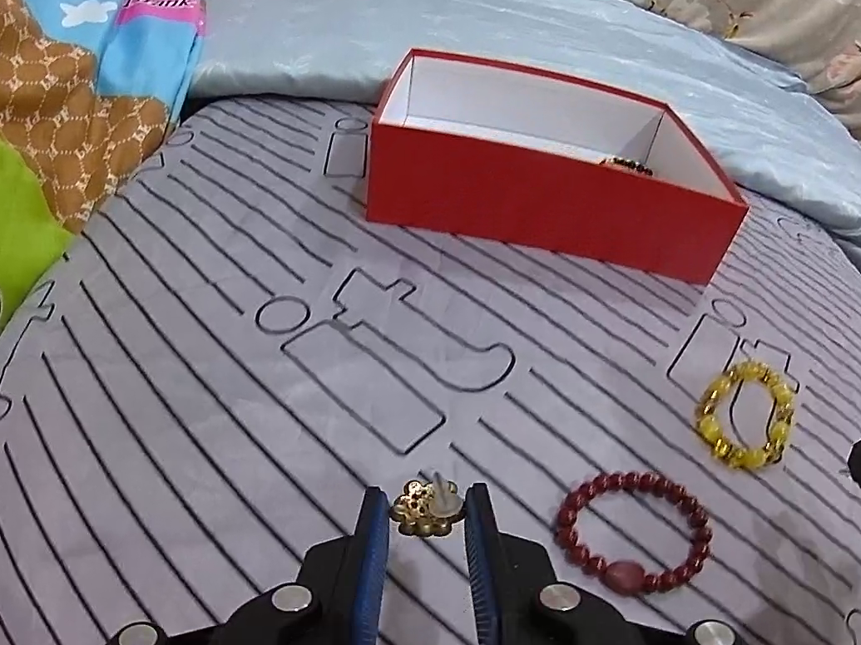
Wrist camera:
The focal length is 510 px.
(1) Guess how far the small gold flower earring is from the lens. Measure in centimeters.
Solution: roughly 12.6 centimeters
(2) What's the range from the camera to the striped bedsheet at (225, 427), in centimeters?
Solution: roughly 19.5 centimeters
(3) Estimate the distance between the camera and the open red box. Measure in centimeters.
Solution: roughly 28.7 centimeters
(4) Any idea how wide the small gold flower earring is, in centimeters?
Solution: roughly 1.6 centimeters
